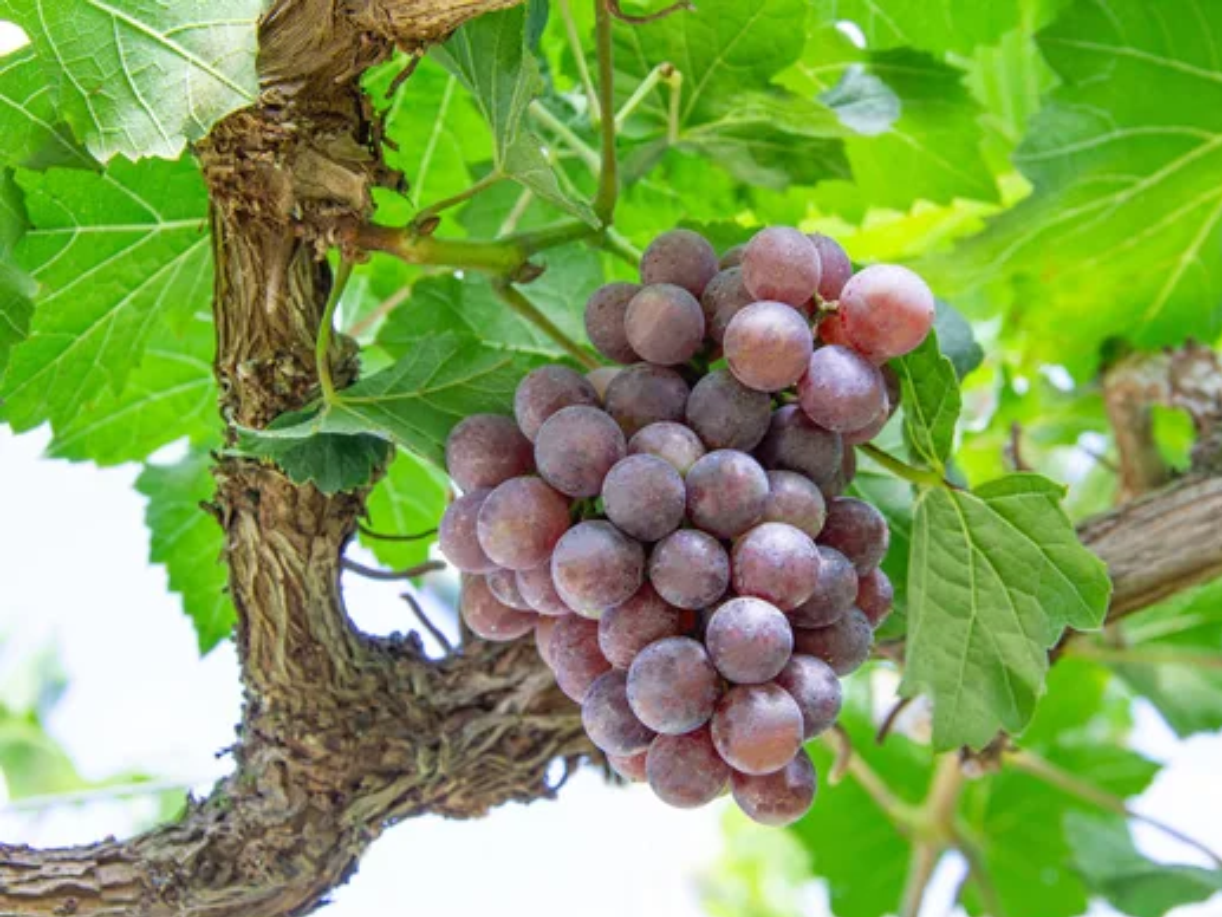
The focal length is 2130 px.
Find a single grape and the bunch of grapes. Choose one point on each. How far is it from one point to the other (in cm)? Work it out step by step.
Single grape: pixel (596, 568), depth ~ 45.3 cm
Bunch of grapes: pixel (696, 511), depth ~ 46.2 cm
Offset across the image ~ 2.4 cm
Depth offset = 46.2 - 45.3 = 0.9 cm
Straight-line distance = sqrt(offset across the image**2 + depth offset**2) = sqrt(2.4**2 + 0.9**2) = 2.6 cm
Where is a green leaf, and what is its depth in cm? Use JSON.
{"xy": [412, 398], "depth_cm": 51.5}
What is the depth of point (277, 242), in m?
0.508
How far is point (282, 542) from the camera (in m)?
0.535
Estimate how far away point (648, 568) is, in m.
0.463
